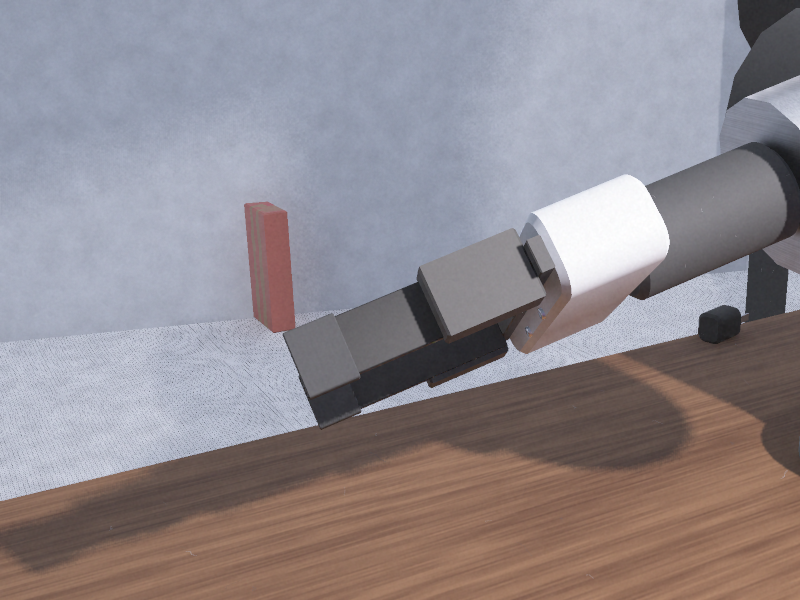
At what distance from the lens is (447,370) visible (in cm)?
46.8

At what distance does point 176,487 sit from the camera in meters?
0.660

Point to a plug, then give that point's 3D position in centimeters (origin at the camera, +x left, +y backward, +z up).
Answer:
(720, 324), at (-27.2, -86.1, -2.1)

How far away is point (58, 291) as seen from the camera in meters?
2.808

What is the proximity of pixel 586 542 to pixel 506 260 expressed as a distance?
263 millimetres

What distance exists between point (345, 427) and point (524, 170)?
91.17 inches

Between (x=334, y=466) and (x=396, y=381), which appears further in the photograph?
(x=334, y=466)

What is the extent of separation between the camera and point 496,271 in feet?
1.228

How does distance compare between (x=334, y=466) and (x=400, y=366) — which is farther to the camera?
(x=334, y=466)

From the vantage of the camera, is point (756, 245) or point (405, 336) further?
point (756, 245)

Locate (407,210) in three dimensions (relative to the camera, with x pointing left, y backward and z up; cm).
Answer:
(-2.2, -293.5, 25.9)

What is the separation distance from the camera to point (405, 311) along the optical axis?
14.99 inches

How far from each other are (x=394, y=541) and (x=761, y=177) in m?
0.295

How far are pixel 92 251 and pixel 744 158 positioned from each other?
2563 mm

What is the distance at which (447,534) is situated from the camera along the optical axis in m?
0.592

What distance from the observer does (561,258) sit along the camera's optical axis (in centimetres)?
37.0

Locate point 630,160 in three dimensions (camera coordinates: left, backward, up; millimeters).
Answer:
(-688, -3025, 416)

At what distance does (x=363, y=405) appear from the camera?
1.516ft
